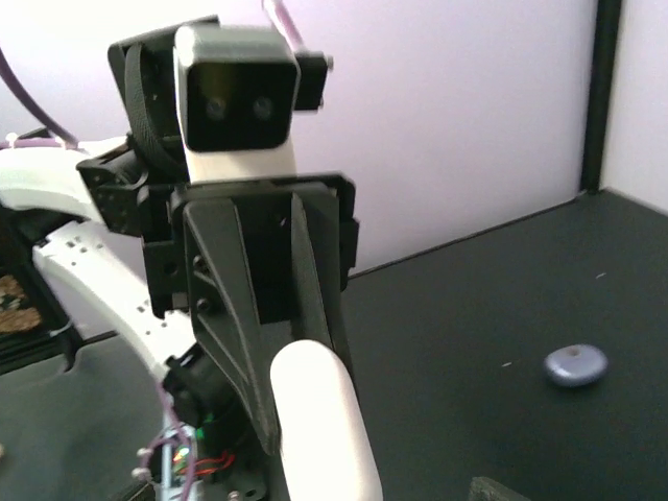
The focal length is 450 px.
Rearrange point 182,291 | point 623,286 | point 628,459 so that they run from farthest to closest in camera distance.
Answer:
point 623,286 > point 628,459 > point 182,291

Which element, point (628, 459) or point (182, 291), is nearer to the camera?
point (182, 291)

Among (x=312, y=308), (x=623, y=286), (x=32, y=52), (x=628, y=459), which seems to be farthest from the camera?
(x=623, y=286)

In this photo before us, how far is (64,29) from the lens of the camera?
0.551 meters

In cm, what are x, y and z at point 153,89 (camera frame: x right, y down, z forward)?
(-9.2, -8.2, 22.3)

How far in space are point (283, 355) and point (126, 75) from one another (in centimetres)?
17.0

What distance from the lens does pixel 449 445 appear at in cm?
49.1

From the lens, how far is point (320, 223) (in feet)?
0.614

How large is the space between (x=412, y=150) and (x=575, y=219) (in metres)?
0.303

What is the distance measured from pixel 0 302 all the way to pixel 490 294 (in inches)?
38.65

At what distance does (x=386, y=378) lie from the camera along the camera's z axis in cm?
58.2

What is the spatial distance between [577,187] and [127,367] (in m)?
0.897

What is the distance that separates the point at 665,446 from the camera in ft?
1.486

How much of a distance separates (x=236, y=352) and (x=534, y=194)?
34.01 inches

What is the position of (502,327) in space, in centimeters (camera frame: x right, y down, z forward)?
(22.5, 10.3, 62.2)

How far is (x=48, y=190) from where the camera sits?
1.270 ft

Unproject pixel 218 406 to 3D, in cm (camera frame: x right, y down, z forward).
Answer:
(-12.1, 16.3, 46.3)

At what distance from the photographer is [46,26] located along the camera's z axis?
1.783 feet

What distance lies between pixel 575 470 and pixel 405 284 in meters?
0.350

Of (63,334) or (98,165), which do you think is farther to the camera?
(63,334)

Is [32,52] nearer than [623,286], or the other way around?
[32,52]

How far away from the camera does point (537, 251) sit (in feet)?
2.449

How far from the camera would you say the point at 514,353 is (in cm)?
58.0
